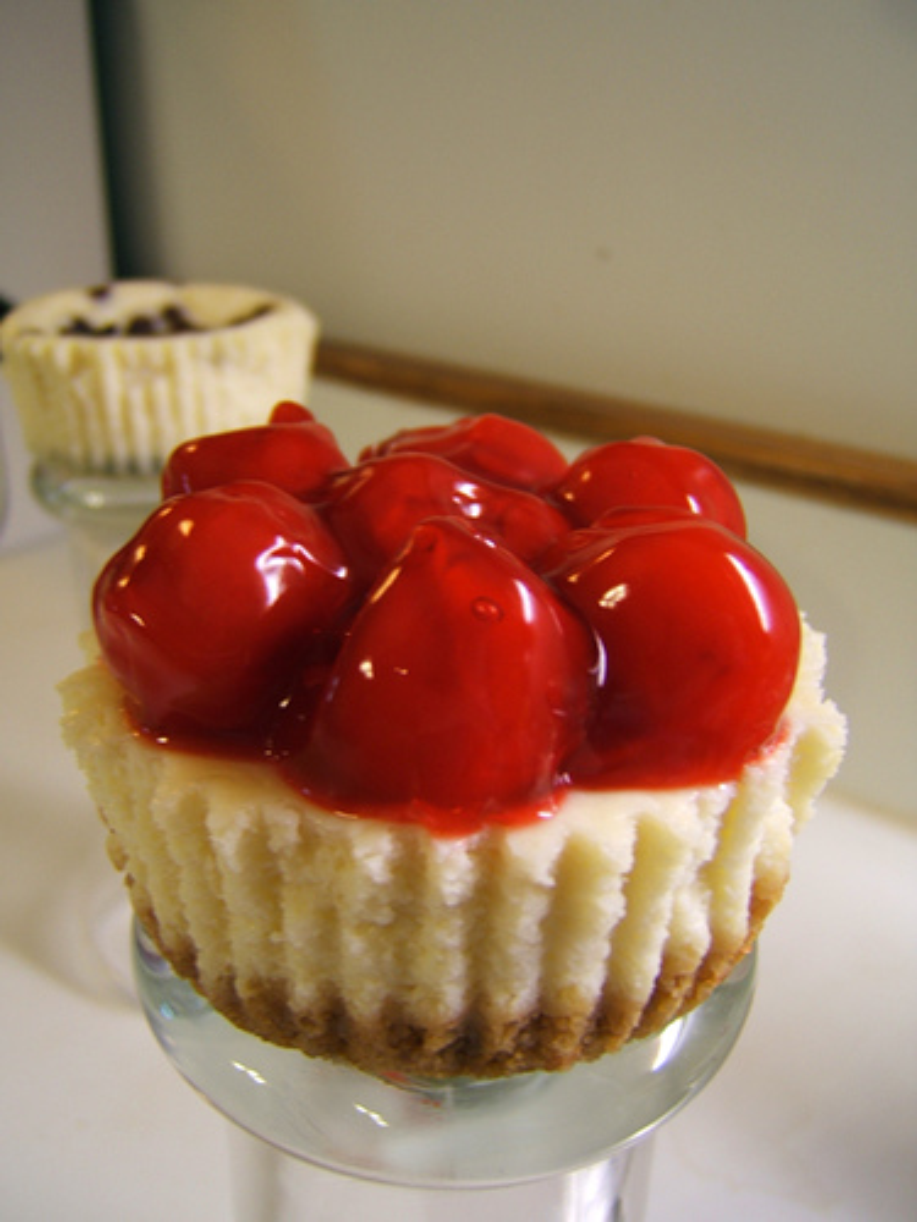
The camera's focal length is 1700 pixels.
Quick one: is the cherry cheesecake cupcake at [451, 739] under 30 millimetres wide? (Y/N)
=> N
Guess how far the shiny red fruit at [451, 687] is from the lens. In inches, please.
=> 5.6 inches
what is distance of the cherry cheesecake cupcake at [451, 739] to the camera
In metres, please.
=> 0.143 metres
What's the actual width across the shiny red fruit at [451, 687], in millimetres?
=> 21 millimetres
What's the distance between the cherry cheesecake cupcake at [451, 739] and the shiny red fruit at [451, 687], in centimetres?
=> 0.4 centimetres
